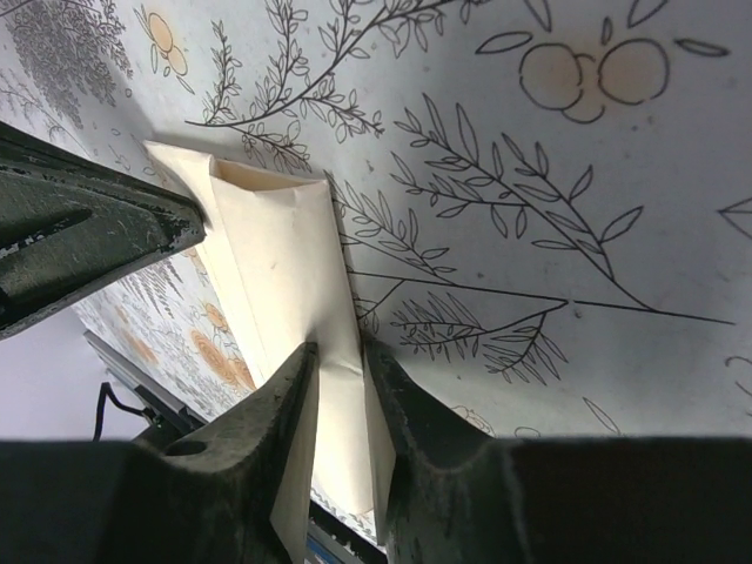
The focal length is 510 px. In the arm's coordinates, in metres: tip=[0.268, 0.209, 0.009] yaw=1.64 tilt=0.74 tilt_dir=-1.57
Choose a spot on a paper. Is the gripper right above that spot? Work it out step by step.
Paper: pixel (268, 252)
Going straight down, the gripper lands at: (343, 348)
Error right in the picture ~ -0.023 m
Error up in the picture ~ 0.028 m
Picture right, in the arm's axes = (cos(yaw), sin(yaw)) = (cos(1.64), sin(1.64)) = (-0.069, 0.998)
Picture up, in the arm's axes = (-sin(yaw), cos(yaw)) = (-0.998, -0.069)
Move = error right * picture right + error up * picture up = -0.023 * (-0.069, 0.998) + 0.028 * (-0.998, -0.069) = (-0.026, -0.025) m
Target = tip + move = (0.268, 0.209) + (-0.026, -0.025) = (0.242, 0.184) m
Distance to move = sqrt((-0.026)**2 + (-0.025)**2) = 0.036 m
Lined up (within 0.02 m)? 0.036 >= 0.02, so no
